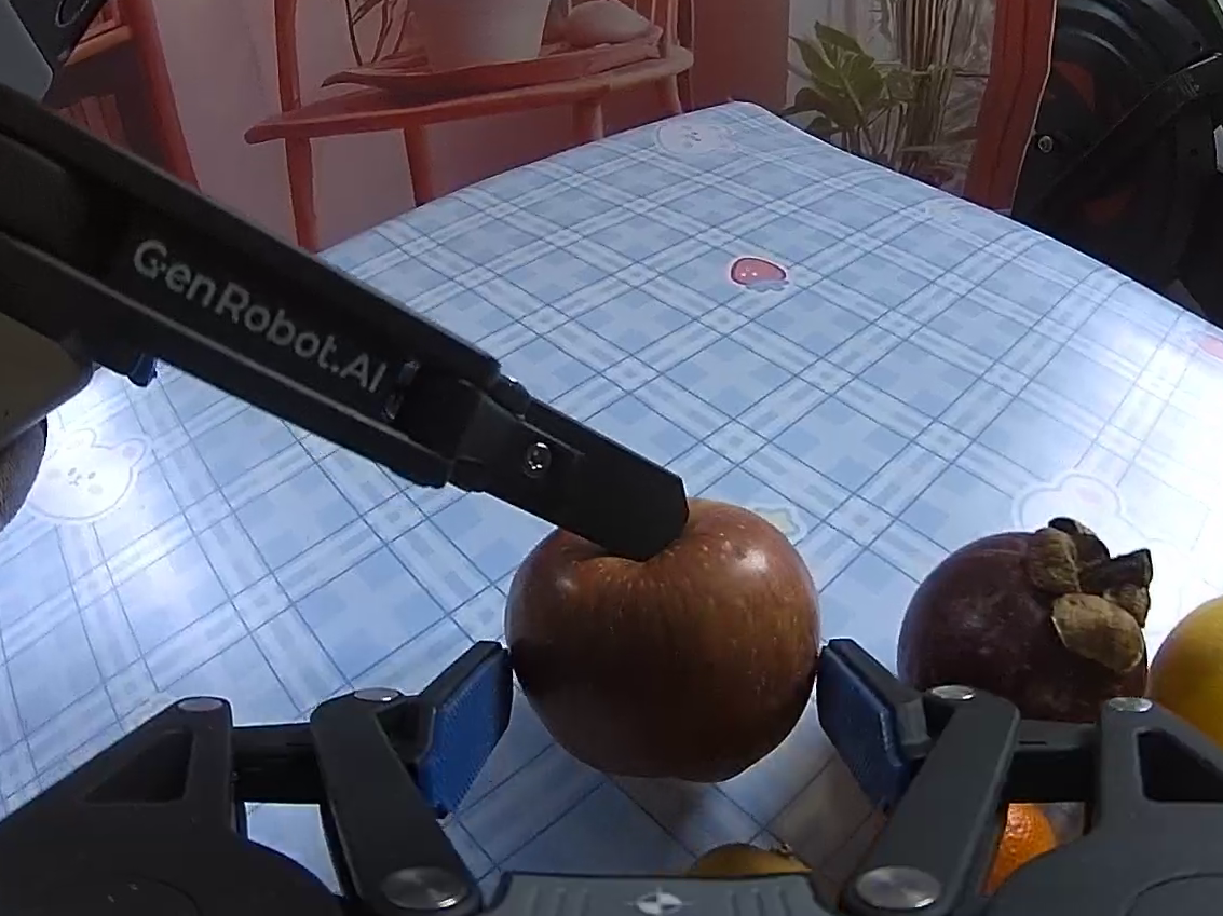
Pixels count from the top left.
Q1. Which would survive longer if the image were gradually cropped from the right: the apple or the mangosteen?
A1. the apple

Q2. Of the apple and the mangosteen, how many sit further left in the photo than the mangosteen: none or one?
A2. one

